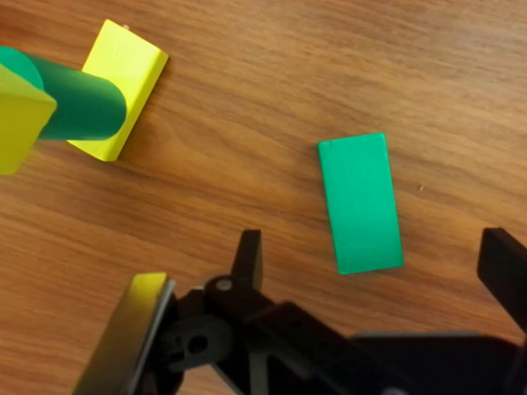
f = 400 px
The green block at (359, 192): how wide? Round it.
Around 1 in
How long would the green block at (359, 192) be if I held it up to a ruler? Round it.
Around 2 in
